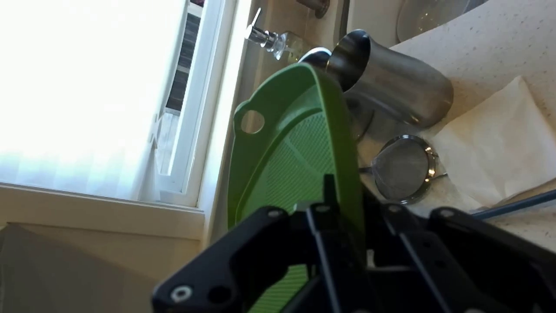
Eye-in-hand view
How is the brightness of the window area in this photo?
The window is very bright and overexposed, washing out most of its detail.
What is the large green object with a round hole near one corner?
A cutting board
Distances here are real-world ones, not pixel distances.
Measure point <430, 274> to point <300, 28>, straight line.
about 73.5 centimetres
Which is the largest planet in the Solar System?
Jupiter
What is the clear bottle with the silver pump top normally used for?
Dispensing liquid soap
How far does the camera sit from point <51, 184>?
about 56.5 centimetres
